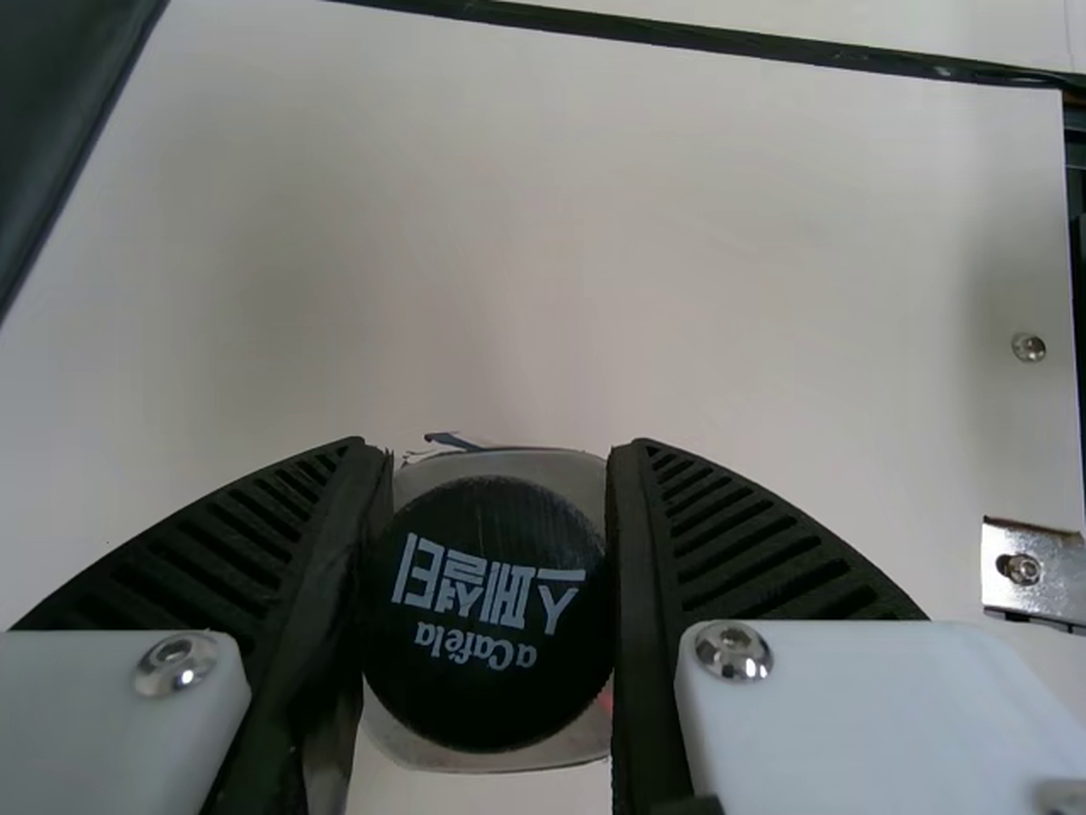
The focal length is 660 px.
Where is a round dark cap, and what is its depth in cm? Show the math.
Pixel: (487, 607)
Endpoints: (487, 477), (487, 751)
Size in the image = 751 − 477 = 274 px
Actual size ≈ 3.9 cm
Depth = focal length × actual size / size in the image = 660 × 3.9 / 274 = 9.4 cm
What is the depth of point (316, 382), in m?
0.28
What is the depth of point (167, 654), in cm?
6.7
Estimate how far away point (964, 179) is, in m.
0.31
